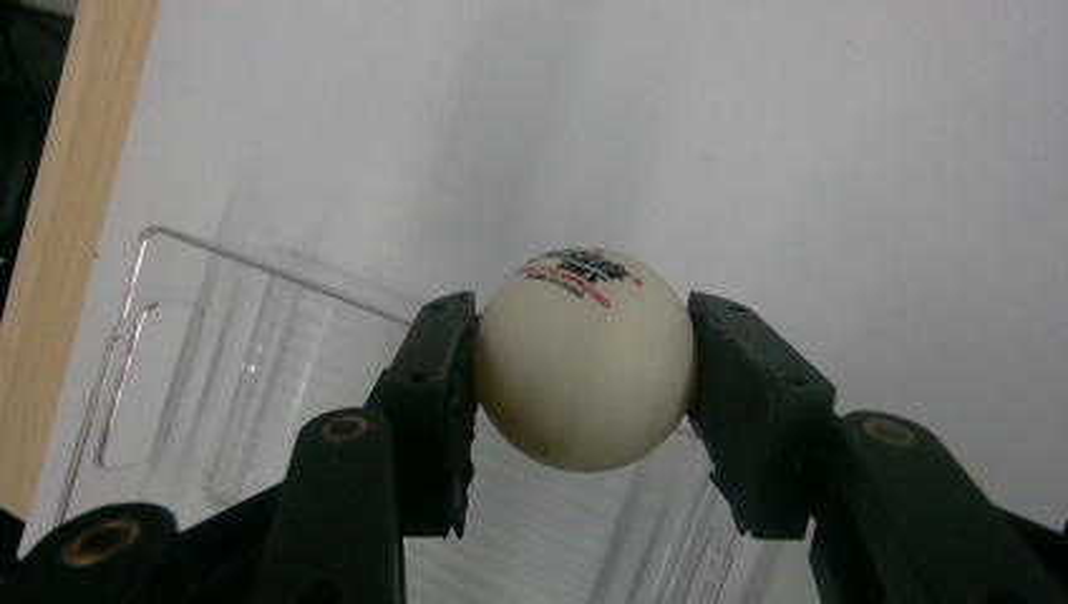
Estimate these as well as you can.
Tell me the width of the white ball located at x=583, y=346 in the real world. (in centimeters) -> 3.2cm.
